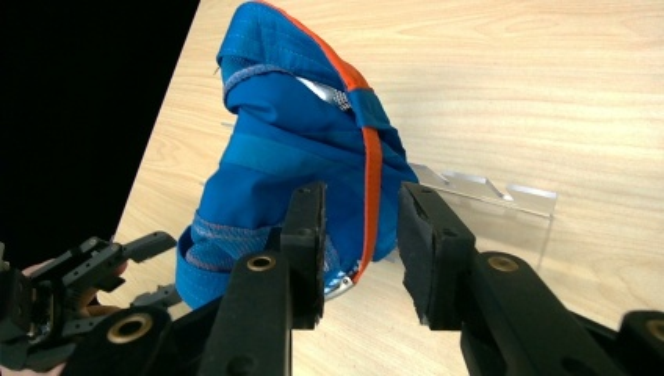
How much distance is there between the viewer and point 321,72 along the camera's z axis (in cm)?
17.1

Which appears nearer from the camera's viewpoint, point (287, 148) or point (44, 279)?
point (287, 148)

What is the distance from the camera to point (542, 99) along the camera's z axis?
25.7 cm

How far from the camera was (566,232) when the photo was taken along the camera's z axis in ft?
0.759

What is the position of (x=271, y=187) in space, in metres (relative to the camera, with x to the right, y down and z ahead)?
(-0.027, 0.000, 0.155)

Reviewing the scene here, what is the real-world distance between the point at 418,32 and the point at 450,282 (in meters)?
0.311

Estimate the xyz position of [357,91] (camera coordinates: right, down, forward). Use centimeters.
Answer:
(1.3, -4.7, 16.8)

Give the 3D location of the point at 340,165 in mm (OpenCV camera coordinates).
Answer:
(4, -11, 166)

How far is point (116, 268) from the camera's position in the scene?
0.300 meters

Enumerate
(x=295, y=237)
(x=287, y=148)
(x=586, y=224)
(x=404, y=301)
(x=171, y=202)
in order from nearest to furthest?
(x=295, y=237)
(x=287, y=148)
(x=586, y=224)
(x=404, y=301)
(x=171, y=202)

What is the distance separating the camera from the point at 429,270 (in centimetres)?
7.6

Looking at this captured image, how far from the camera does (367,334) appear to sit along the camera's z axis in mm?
288

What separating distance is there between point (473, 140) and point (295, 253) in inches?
9.60

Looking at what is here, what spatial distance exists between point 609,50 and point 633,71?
0.072ft

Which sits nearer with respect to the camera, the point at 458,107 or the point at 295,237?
the point at 295,237

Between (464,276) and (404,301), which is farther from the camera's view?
(404,301)

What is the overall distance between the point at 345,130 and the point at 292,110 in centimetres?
2.9

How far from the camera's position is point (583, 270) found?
222mm

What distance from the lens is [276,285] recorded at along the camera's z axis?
64 mm

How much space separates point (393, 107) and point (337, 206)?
0.181 meters

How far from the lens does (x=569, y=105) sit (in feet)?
0.811

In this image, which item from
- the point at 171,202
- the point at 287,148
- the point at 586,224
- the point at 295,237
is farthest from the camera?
the point at 171,202

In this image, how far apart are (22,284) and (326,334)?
248 millimetres
